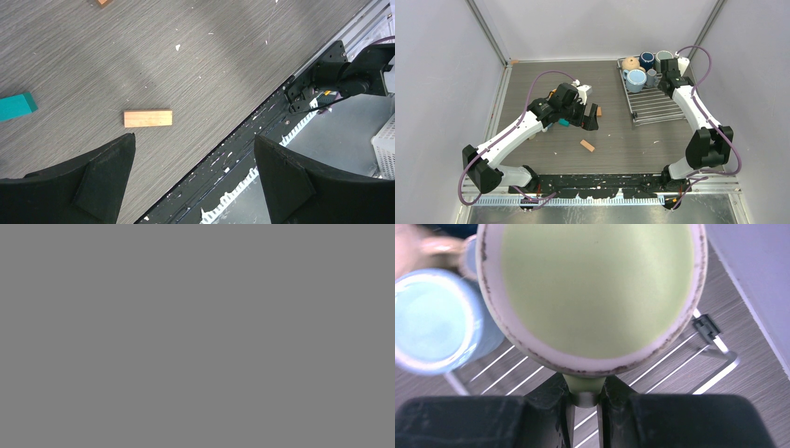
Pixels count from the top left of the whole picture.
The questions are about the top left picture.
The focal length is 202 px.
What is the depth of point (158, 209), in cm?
36.9
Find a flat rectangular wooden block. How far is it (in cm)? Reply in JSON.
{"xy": [147, 118], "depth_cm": 31.5}
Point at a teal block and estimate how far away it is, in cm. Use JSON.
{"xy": [16, 107], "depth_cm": 23.8}
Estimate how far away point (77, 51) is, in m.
0.27
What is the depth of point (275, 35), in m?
0.40
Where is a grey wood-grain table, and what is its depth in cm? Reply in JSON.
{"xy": [209, 56], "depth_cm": 35.4}
